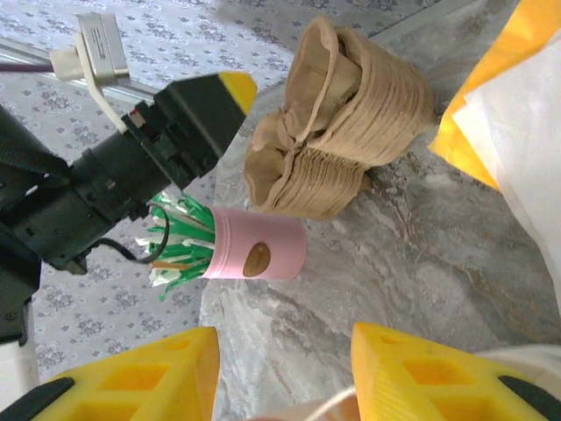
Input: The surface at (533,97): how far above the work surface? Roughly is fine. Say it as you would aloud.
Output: sixty-eight millimetres
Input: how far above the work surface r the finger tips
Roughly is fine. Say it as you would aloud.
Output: two hundred ninety-one millimetres
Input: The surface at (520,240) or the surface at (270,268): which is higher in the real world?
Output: the surface at (270,268)
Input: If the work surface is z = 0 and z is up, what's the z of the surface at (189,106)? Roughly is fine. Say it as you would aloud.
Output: two hundred seventy-seven millimetres
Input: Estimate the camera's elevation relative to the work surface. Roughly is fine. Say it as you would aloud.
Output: three hundred fifty-one millimetres
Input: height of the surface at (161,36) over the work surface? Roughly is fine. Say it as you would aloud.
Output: two hundred twenty-four millimetres
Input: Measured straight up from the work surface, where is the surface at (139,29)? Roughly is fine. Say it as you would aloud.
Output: two hundred fifty-eight millimetres
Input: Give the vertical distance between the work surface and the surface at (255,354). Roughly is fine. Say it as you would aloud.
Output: zero millimetres
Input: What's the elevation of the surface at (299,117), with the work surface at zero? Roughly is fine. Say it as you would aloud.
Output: one hundred forty-four millimetres
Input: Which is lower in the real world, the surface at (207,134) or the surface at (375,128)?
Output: the surface at (375,128)
